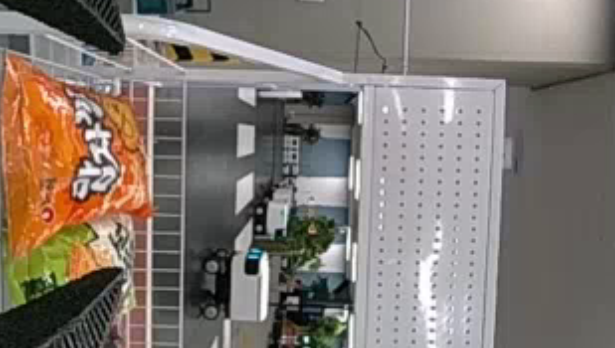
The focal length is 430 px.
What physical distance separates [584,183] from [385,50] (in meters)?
1.314

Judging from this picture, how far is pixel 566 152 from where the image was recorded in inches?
99.70

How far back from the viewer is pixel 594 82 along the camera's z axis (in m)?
2.302

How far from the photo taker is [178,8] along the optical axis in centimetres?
172.6

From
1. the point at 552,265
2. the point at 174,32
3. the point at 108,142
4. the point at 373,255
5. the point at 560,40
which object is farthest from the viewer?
the point at 552,265

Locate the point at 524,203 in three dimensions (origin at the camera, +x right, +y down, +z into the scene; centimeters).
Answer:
(147.9, 20.1, 298.7)

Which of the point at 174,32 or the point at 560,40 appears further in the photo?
the point at 560,40

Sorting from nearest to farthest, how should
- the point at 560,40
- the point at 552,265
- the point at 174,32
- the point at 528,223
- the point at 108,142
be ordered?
the point at 174,32, the point at 108,142, the point at 560,40, the point at 552,265, the point at 528,223

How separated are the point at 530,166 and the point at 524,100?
0.472 meters

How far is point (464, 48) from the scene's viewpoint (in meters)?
2.132

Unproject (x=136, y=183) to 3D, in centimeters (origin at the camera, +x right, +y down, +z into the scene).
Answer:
(-19.7, 1.1, 48.9)

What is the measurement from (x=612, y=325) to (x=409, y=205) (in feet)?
6.981

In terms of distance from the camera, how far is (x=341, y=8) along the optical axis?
7.020 ft

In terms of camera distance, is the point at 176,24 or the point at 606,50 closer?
the point at 176,24

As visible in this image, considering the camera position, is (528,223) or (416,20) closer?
(416,20)

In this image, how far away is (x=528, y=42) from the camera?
2.123 meters

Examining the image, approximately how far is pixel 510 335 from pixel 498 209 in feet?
9.808

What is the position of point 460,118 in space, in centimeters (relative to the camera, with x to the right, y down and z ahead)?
(20.6, -7.6, 58.5)

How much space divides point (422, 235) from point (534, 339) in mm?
2735

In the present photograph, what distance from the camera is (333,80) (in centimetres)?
55.0

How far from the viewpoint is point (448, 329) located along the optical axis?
0.604 meters

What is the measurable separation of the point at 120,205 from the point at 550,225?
2.789 meters

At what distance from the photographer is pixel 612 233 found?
84.21 inches
